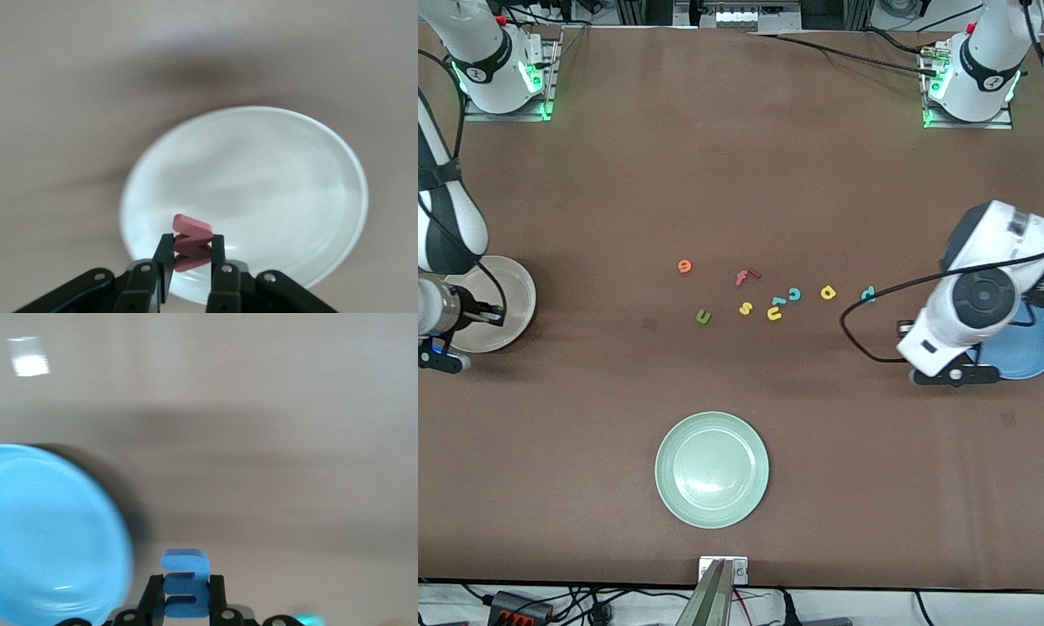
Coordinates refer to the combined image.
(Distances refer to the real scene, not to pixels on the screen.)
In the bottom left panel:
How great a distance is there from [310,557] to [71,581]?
23.8cm

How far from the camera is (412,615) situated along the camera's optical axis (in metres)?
0.26

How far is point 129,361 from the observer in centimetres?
23.7

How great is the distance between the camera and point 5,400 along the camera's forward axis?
26.3 centimetres

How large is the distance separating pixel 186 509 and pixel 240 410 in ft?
0.32

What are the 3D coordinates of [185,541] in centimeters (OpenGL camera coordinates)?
(-2.2, -6.6, -27.0)

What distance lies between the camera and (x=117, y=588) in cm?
28.3

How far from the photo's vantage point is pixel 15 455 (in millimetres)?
260

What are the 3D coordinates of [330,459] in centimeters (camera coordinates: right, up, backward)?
(9.4, 0.8, -23.2)

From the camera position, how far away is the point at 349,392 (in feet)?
0.71

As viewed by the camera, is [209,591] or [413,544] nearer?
[209,591]

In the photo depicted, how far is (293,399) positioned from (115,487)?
16.8 centimetres

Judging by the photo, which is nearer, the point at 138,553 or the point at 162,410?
the point at 162,410

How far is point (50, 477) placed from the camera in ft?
0.88

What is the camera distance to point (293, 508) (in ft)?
0.81

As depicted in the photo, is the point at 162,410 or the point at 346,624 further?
the point at 346,624
